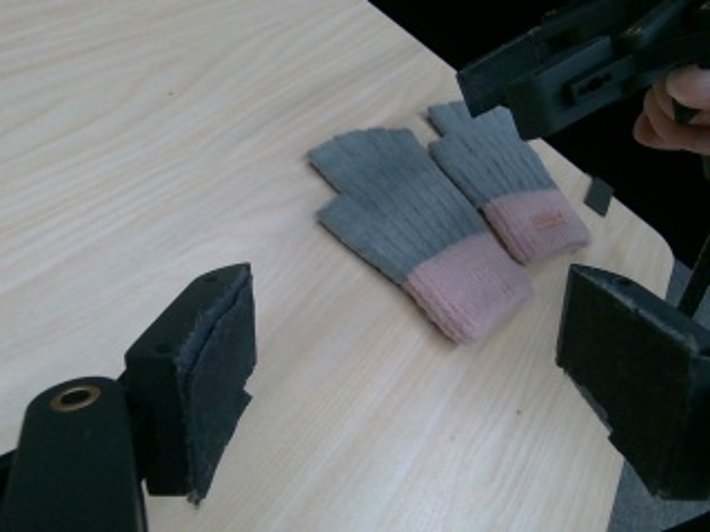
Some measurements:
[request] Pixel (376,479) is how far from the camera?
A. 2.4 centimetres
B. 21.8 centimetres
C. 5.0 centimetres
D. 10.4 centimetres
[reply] B
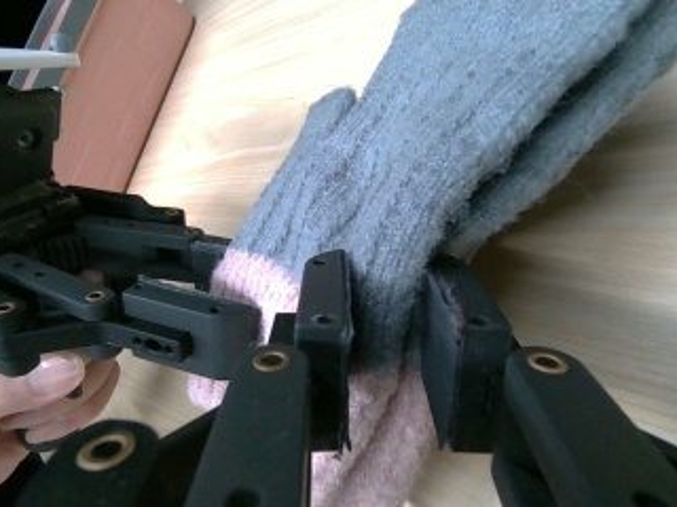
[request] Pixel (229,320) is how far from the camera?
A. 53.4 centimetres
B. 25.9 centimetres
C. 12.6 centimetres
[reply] C
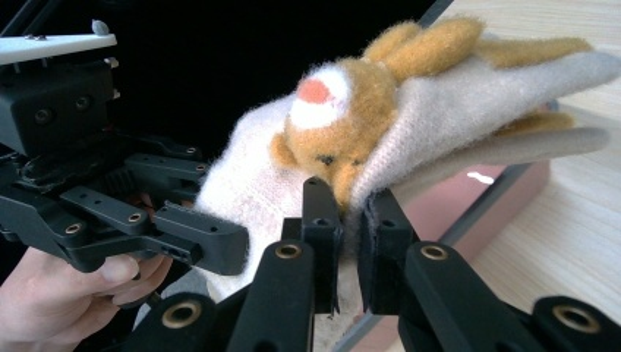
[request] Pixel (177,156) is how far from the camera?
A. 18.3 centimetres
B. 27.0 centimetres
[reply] A
